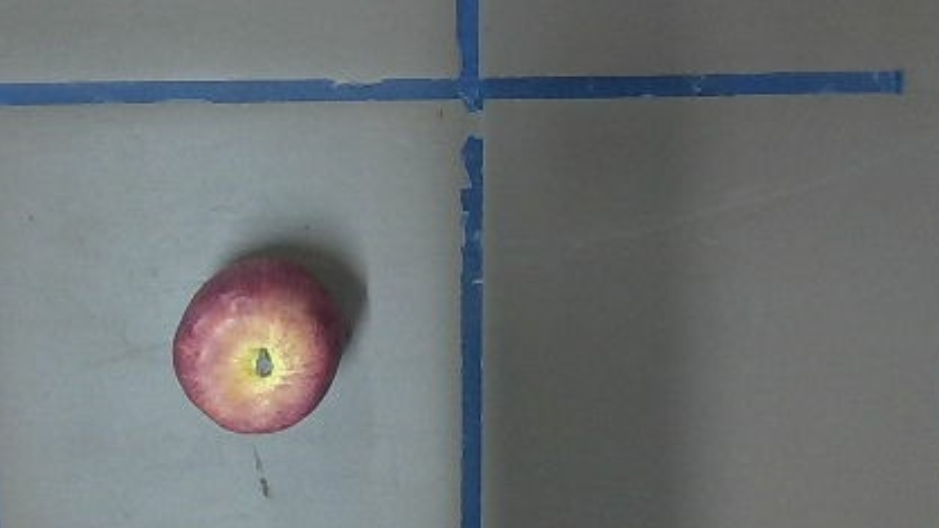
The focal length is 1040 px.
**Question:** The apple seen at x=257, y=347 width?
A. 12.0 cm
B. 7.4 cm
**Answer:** B

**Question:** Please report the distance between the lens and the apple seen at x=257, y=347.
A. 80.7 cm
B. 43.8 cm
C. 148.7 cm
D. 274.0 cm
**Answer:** B

